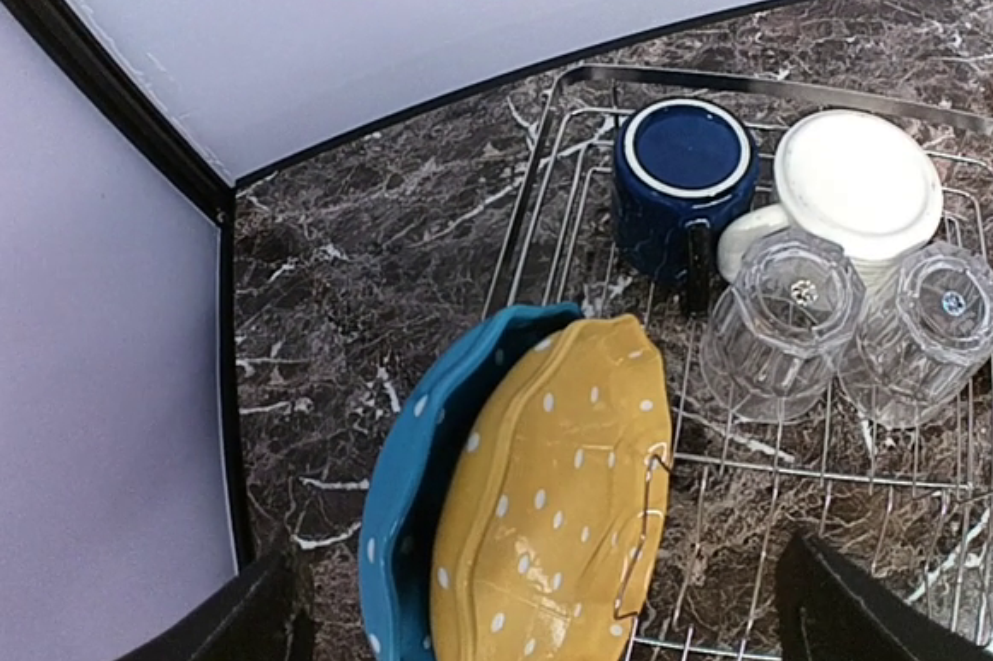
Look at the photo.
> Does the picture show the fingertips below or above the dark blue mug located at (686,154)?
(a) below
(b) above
(a) below
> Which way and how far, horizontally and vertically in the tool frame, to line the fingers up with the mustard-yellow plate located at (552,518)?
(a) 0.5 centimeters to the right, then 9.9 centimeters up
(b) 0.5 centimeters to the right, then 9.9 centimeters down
(b) 0.5 centimeters to the right, then 9.9 centimeters down
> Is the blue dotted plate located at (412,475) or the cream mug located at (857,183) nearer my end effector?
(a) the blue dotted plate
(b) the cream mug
(a) the blue dotted plate
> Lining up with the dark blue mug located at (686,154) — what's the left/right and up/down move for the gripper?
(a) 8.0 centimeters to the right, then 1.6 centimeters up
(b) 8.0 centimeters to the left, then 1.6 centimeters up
(a) 8.0 centimeters to the right, then 1.6 centimeters up
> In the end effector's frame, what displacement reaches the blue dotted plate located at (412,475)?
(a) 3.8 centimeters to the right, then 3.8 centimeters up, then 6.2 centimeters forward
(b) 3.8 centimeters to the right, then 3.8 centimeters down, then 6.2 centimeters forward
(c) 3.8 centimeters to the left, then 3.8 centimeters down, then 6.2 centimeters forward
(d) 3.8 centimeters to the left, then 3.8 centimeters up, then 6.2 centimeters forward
(c) 3.8 centimeters to the left, then 3.8 centimeters down, then 6.2 centimeters forward
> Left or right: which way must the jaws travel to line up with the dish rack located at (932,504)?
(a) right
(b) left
(a) right
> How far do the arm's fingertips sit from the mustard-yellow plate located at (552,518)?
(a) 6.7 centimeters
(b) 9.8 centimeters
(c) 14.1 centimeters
(c) 14.1 centimeters
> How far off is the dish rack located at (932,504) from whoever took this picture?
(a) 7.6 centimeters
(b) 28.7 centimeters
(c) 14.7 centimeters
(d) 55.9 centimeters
(b) 28.7 centimeters
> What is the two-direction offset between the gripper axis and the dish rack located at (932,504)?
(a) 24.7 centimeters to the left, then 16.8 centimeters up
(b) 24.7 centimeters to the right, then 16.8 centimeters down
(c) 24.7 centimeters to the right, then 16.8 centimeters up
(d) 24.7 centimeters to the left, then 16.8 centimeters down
(b) 24.7 centimeters to the right, then 16.8 centimeters down
